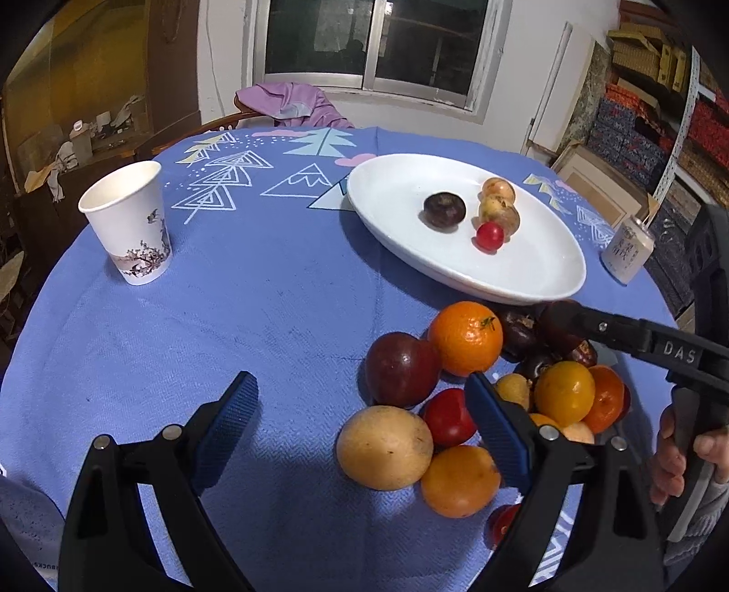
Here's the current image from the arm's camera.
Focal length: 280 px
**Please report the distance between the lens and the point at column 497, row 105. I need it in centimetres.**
102.7 cm

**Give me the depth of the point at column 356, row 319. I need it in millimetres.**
184 mm

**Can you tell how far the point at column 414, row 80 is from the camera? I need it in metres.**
1.060 m

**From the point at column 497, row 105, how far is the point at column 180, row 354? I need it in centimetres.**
155.6 cm

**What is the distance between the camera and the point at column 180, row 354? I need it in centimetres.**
14.9 cm

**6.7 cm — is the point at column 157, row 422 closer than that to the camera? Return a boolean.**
false

